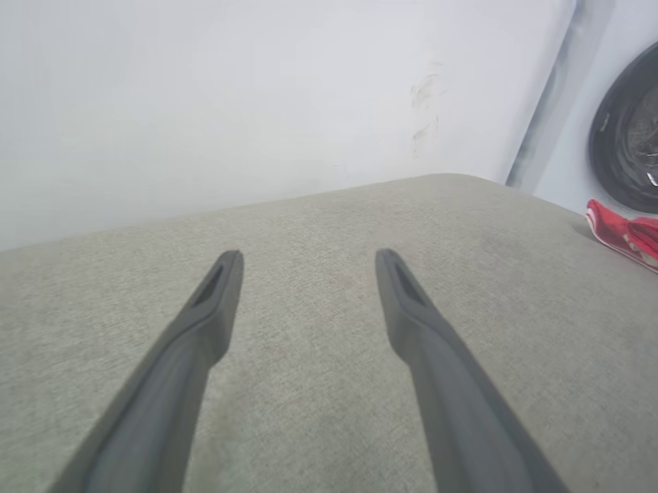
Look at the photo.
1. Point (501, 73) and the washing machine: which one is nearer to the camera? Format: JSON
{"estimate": "point (501, 73)"}
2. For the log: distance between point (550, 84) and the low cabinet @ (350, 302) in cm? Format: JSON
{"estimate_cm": null}
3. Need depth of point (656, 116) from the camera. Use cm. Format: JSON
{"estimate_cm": 81.9}
